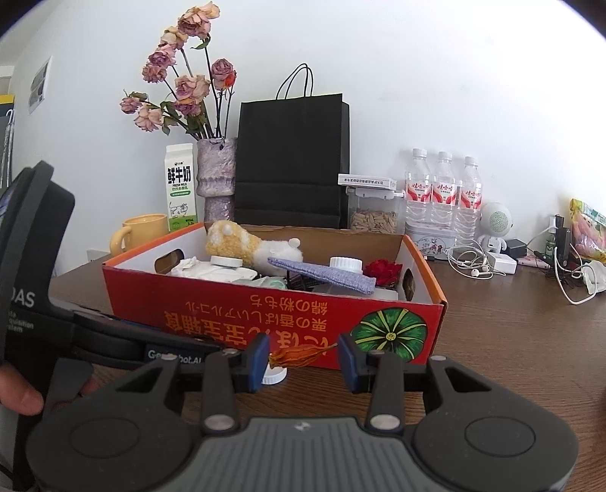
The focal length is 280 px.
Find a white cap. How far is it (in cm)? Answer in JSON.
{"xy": [350, 262], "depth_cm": 31.2}
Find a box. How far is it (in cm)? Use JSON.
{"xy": [230, 313], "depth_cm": 22.1}
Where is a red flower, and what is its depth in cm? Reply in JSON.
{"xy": [383, 270], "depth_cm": 35.0}
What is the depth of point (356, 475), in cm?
4.0
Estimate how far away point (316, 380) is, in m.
0.212
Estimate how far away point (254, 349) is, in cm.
10.6
